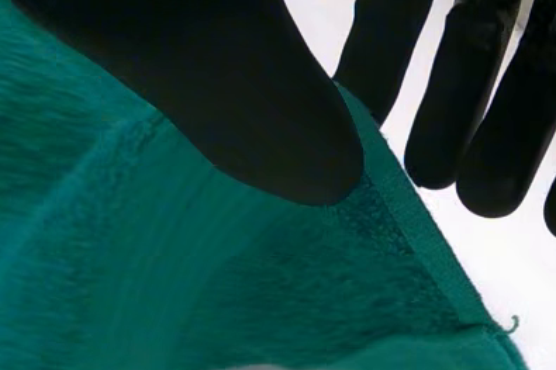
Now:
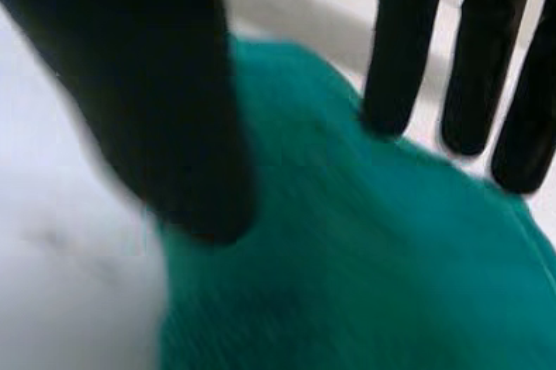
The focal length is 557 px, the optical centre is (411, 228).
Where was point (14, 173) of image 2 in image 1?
out of view
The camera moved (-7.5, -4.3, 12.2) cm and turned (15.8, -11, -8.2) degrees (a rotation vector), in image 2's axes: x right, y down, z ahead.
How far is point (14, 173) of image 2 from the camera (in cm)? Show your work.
Same point in image 1: out of view, so can't triangulate
Estimated depth ≈ 16.9 cm
